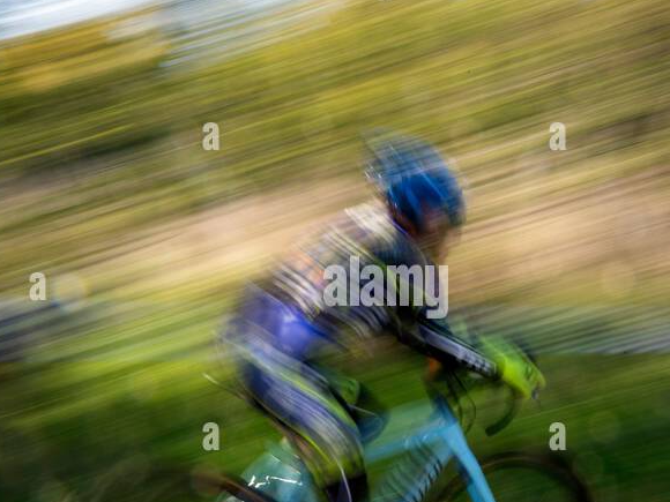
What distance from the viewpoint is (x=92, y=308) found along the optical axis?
153 inches

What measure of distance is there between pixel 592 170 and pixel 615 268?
0.40m

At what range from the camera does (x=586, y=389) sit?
3.86 m

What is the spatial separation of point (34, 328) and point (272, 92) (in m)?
1.29

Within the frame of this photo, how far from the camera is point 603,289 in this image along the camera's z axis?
153 inches

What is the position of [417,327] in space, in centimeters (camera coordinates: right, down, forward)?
(28, 26, 339)

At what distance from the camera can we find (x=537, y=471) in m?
3.65

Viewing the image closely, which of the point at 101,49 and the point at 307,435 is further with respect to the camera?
the point at 101,49

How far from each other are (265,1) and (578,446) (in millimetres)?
2103

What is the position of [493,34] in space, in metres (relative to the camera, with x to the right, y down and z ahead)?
(0.62, -0.83, 3.91)

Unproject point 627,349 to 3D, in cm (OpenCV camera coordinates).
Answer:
(116, 39, 387)

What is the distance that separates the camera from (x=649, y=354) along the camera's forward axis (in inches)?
152

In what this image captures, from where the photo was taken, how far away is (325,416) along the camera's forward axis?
10.9ft

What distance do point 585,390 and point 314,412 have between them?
1186mm

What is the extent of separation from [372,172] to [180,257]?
2.66 feet

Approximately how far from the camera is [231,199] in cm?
393

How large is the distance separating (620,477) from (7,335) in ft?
8.04

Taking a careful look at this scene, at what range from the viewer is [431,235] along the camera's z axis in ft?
11.4

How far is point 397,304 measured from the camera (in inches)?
133

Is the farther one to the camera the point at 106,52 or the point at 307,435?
the point at 106,52

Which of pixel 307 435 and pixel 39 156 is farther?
pixel 39 156
